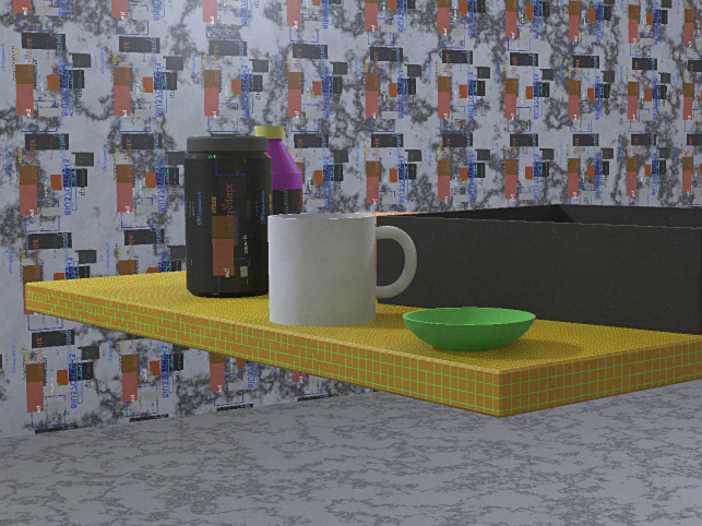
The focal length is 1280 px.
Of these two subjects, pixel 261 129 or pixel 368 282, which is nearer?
pixel 368 282

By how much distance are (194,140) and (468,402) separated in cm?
47.9

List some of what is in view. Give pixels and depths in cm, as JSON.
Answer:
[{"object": "mug", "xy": [329, 267], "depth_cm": 99.1}, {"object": "bin", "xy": [622, 263], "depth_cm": 96.2}, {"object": "jar", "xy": [227, 215], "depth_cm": 117.6}, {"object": "bowl", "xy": [468, 333], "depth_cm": 83.9}]

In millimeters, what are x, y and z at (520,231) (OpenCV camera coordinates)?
(136, -25, 1024)

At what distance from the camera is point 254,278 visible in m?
1.190

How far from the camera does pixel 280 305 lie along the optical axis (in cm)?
100.8

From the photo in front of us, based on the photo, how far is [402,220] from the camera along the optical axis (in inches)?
43.62

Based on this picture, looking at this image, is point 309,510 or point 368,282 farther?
point 309,510

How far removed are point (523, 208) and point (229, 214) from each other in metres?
0.304

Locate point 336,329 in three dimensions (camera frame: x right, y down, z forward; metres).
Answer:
(-0.011, 0.051, 0.979)

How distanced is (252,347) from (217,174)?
226 mm

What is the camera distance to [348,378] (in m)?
0.910

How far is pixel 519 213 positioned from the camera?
1.276 meters

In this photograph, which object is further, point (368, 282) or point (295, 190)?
point (295, 190)

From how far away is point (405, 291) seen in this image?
1.111 meters

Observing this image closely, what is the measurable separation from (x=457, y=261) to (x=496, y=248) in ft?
0.137

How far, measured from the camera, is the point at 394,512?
2839 millimetres

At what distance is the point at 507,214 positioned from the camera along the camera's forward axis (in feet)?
4.136
